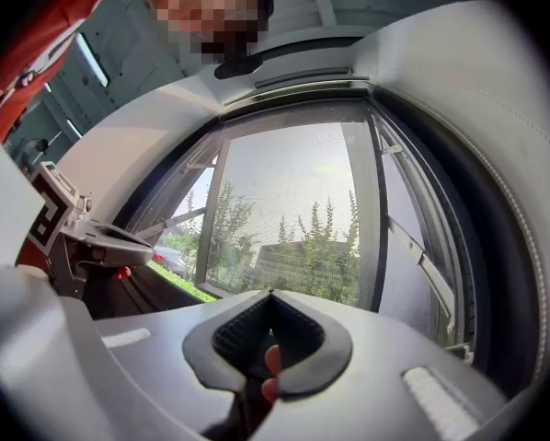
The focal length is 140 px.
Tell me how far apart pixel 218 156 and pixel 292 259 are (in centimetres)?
57.5

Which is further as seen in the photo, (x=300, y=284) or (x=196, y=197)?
(x=196, y=197)

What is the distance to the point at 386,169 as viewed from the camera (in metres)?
0.350

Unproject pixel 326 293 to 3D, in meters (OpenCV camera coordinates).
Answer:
(0.165, 0.232, 0.403)

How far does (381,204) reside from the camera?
0.353m

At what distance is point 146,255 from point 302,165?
523 millimetres

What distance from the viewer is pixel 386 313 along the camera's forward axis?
277 mm

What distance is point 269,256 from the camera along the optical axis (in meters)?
0.490

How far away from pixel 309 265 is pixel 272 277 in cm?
13.8

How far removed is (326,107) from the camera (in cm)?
44.9

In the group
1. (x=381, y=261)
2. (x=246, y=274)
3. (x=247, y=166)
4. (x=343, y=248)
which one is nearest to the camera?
(x=381, y=261)

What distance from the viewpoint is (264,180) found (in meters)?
0.547

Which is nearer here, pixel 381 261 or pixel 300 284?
pixel 381 261

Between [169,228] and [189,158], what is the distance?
0.911 feet

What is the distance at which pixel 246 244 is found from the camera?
0.528m

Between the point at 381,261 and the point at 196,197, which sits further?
the point at 196,197

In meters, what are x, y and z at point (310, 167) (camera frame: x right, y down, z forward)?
(0.132, -0.199, 0.493)

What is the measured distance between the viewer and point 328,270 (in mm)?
414

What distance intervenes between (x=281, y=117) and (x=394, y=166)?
0.475m

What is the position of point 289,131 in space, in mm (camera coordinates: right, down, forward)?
(64, -391, 551)

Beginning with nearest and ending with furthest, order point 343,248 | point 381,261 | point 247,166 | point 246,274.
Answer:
point 381,261, point 343,248, point 246,274, point 247,166

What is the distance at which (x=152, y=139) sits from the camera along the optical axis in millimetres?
339

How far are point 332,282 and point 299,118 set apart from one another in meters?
0.643
